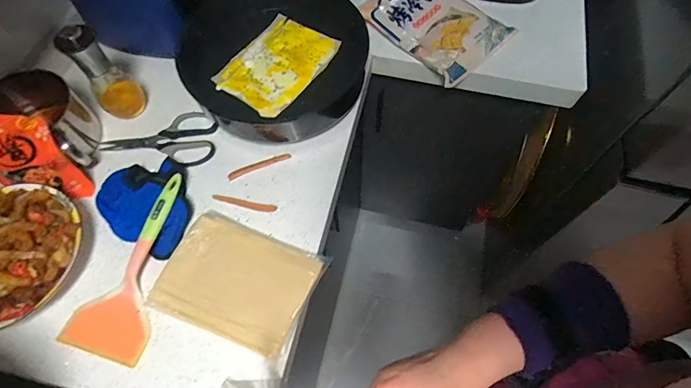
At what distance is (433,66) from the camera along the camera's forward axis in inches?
28.70

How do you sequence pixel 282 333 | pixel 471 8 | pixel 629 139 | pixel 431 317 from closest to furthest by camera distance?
pixel 282 333, pixel 629 139, pixel 471 8, pixel 431 317

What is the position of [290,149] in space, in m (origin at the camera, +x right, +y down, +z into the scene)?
(-0.089, -0.073, 0.659)

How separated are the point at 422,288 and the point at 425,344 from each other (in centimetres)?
20.6

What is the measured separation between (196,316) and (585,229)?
0.709m

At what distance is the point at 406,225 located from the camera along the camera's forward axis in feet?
4.929

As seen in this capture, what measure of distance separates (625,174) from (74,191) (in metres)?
0.857

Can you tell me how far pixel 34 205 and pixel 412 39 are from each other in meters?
0.667

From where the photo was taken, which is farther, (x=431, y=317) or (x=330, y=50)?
(x=431, y=317)

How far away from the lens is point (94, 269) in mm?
590

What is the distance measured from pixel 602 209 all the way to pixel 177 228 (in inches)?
28.08

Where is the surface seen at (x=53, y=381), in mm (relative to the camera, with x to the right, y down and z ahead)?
(-363, 232, 521)

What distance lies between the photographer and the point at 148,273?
57.4cm

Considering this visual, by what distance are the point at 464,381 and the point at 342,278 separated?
3.821ft

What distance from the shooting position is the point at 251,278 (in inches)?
22.24

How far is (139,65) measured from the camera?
29.41 inches

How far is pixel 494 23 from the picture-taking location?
77.7 centimetres

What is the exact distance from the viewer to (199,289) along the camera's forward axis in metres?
0.556

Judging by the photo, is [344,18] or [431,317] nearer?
[344,18]

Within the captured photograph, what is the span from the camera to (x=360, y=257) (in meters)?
1.494

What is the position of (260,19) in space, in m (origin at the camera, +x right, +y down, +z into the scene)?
(-0.157, -0.323, 0.742)

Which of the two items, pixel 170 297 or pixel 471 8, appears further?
pixel 471 8

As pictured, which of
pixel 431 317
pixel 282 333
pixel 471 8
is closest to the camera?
pixel 282 333
